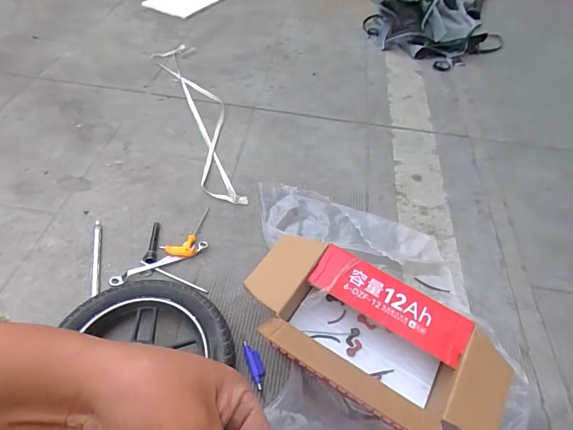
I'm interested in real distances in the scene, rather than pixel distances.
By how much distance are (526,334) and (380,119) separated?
0.875 metres

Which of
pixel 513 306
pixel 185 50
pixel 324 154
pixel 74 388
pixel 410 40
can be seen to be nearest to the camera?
pixel 74 388

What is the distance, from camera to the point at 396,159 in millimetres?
1308

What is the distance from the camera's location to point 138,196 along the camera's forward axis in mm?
1116

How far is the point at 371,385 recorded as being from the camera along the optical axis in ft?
2.080

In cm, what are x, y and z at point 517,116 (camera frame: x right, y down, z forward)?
(95.7, -40.7, 163.7)

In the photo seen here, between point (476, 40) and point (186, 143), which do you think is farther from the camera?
point (476, 40)

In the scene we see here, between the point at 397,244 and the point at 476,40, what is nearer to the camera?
the point at 397,244

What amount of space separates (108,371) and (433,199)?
112.5 cm

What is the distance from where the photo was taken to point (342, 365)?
653mm

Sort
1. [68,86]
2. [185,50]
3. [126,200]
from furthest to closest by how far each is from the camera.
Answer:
[185,50], [68,86], [126,200]

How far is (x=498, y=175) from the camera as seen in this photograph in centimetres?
128.7

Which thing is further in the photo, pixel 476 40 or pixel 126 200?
pixel 476 40

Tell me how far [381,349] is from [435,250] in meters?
0.348

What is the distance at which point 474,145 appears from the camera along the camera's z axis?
1.385 m

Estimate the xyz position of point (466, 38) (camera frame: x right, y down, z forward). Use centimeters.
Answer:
(86.1, -84.7, 189.7)

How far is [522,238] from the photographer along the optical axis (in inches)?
43.71

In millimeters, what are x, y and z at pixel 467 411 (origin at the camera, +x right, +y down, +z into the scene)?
(304, 331, 666)

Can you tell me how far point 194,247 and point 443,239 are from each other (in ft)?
2.188

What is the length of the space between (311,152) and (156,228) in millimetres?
546

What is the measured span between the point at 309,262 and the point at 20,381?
0.617m

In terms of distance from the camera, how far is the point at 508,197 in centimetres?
122.2

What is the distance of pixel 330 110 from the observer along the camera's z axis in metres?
1.507
